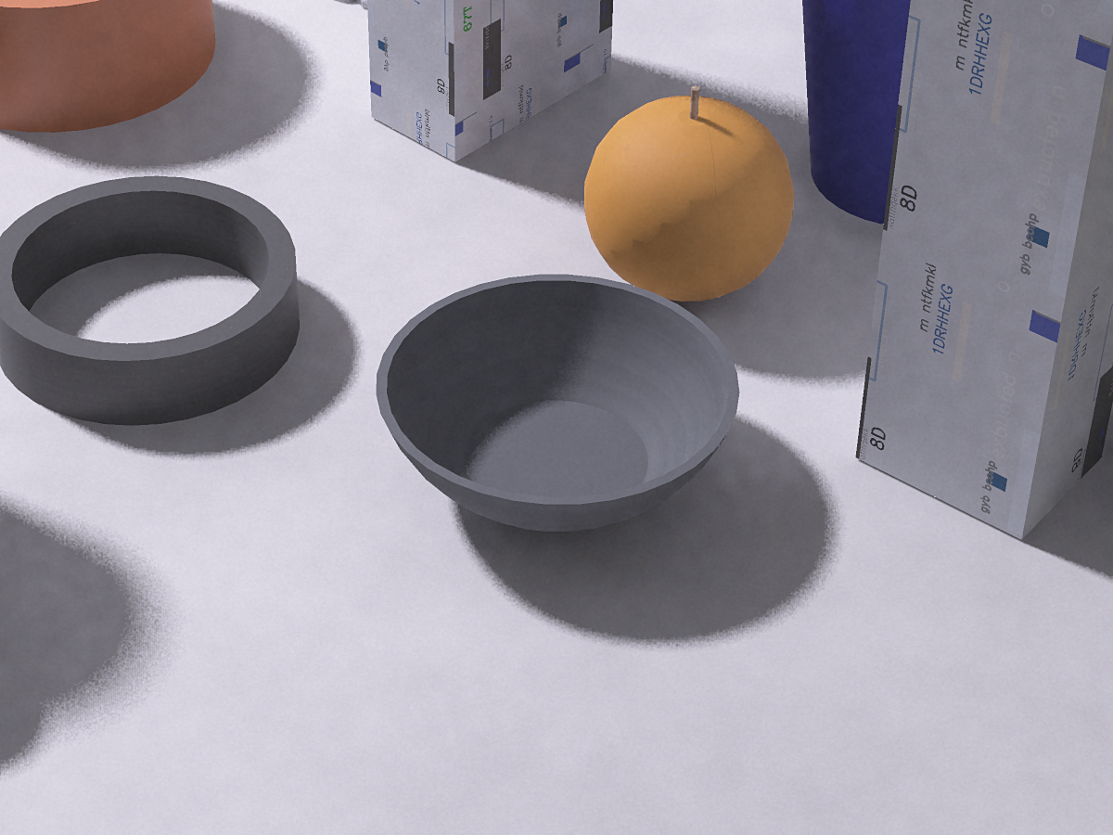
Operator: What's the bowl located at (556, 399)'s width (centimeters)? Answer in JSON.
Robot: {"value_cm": 9.9}
